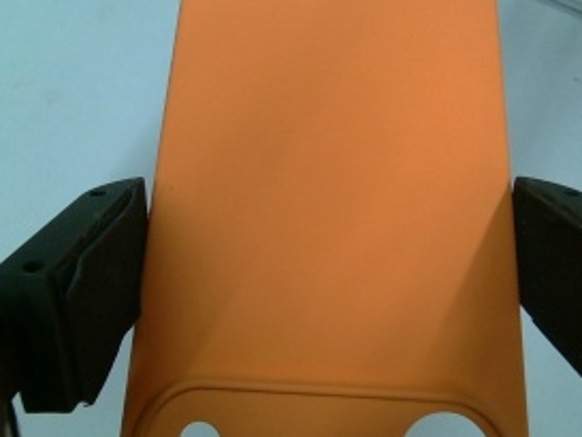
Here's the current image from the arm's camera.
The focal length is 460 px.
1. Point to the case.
(327, 163)
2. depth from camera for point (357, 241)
0.087 m
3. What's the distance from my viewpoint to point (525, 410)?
0.080 m
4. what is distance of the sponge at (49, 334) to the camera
I don't see the sponge anywhere in the frame.
